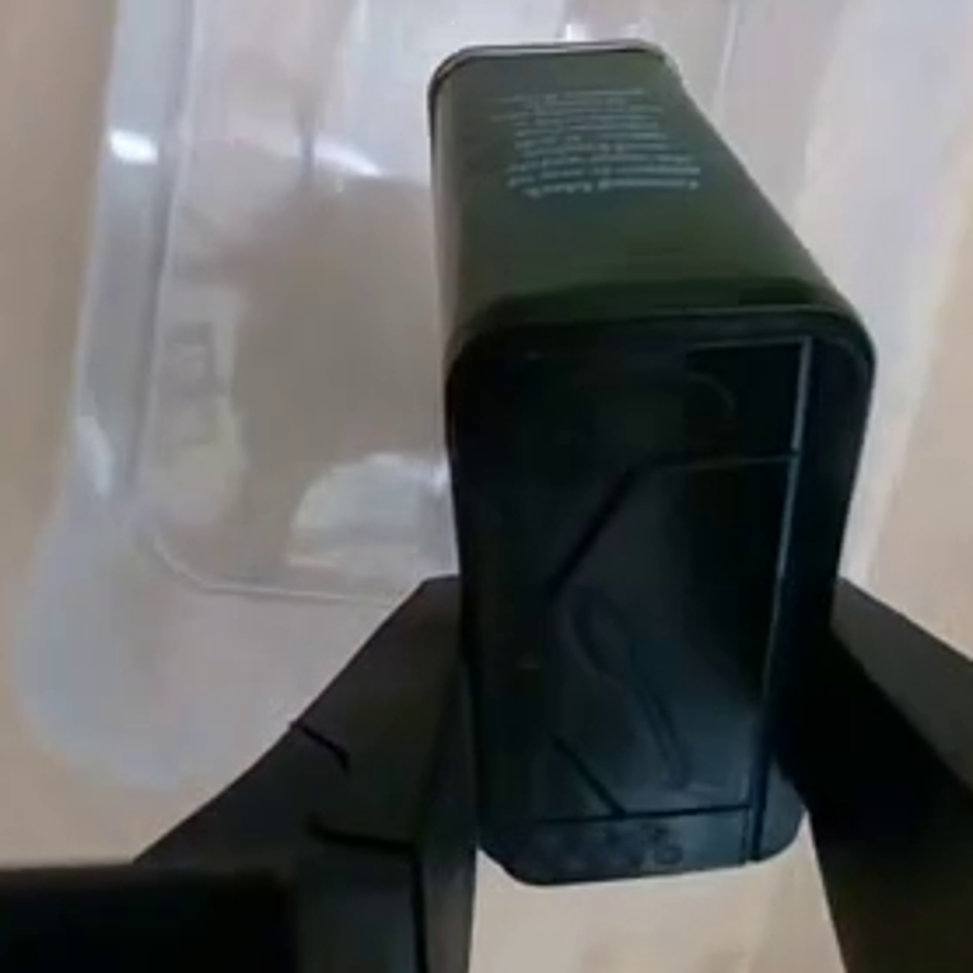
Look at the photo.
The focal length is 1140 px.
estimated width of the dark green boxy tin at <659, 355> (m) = 0.030
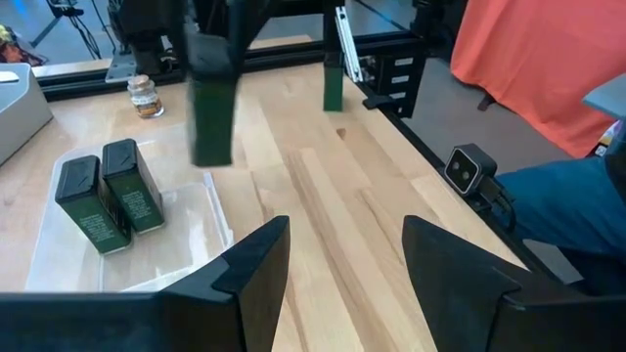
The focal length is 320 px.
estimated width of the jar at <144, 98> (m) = 0.039
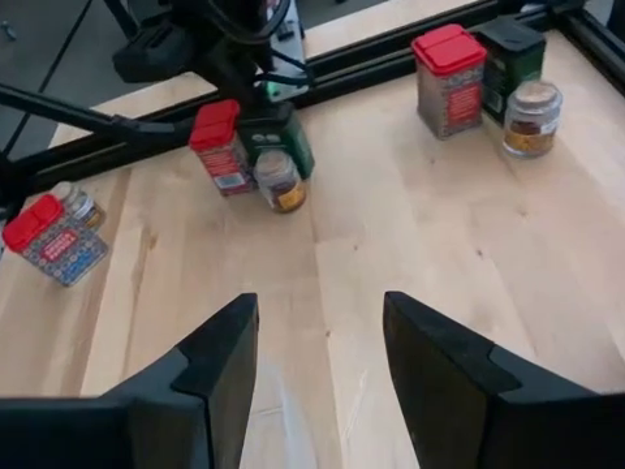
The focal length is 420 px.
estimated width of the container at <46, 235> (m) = 0.063
